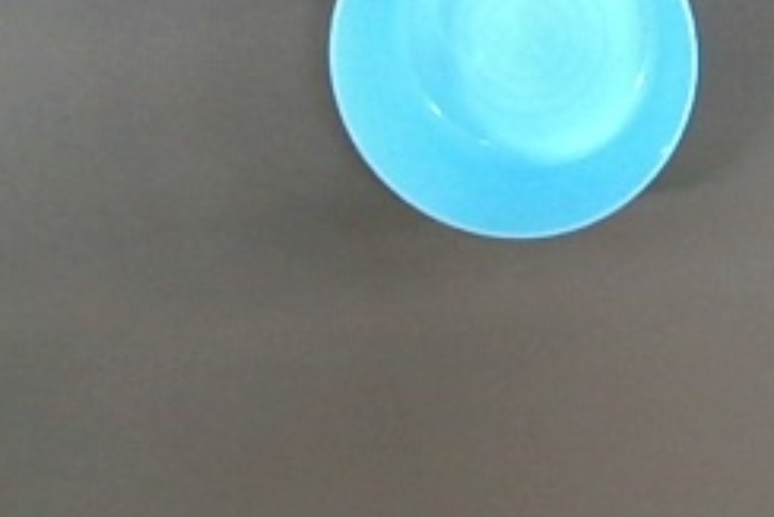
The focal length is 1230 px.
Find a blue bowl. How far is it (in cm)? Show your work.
Pixel: (509, 26)
Edges: (331, 55), (696, 55)
Apparent size = 696 - 331 = 365 px
True size ≈ 12.0 cm
Depth = focal length · true size / apparent size = 1230 · 12.0 / 365 = 40.4 cm
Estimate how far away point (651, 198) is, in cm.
44.5
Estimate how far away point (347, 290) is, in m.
0.465
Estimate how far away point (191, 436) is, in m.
0.488
